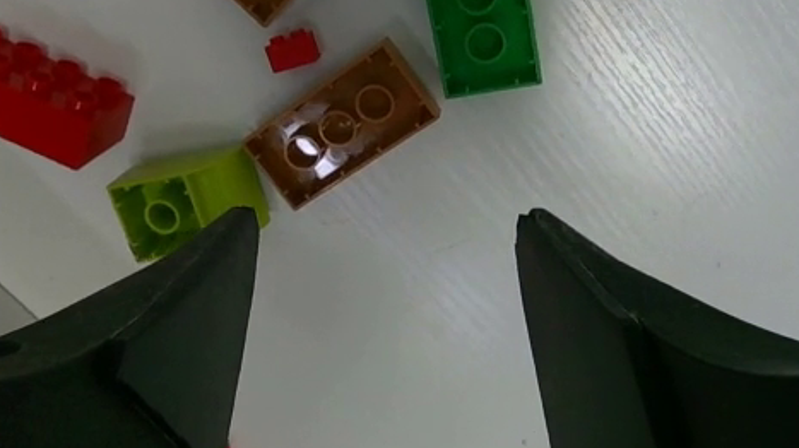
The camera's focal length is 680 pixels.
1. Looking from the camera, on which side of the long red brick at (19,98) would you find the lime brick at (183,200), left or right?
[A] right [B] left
A
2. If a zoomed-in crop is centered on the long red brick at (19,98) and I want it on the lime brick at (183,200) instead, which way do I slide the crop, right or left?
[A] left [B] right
B
